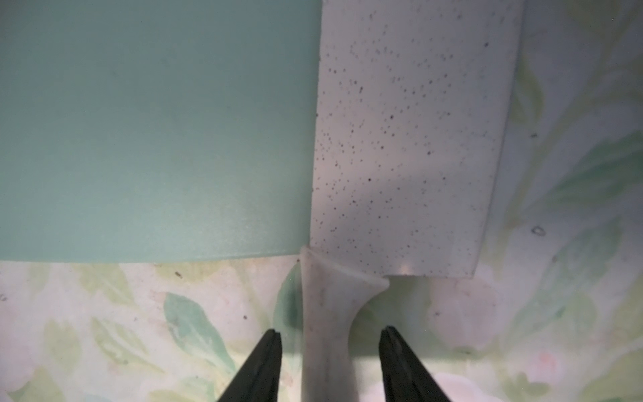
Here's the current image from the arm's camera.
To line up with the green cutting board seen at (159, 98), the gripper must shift left.
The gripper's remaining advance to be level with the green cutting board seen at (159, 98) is 0.028 meters.
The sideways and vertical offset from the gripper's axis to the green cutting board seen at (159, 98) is 0.061 meters to the left and 0.083 meters up.
